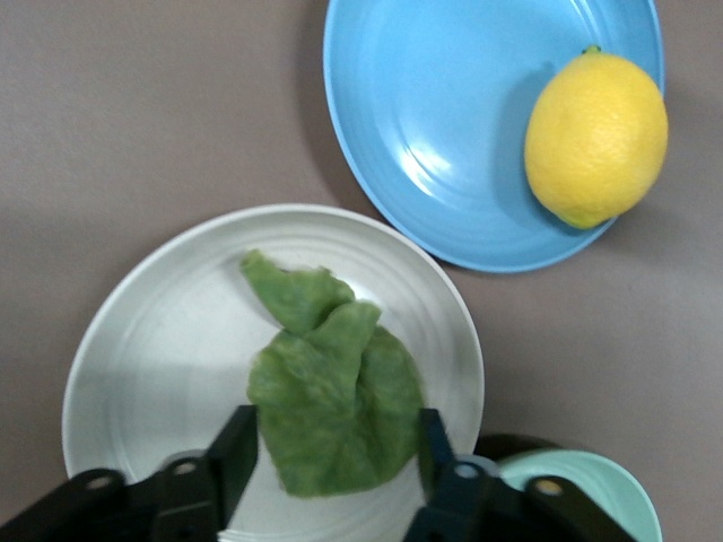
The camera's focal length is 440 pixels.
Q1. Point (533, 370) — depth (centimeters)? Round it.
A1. 27 centimeters

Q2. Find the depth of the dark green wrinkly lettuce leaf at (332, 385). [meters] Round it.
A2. 0.20 meters

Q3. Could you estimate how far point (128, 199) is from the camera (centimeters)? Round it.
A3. 20 centimeters

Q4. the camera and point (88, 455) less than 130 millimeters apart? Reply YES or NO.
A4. NO

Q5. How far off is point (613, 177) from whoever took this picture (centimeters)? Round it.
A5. 21 centimeters

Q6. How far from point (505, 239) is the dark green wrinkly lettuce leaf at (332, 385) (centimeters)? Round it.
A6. 12 centimeters

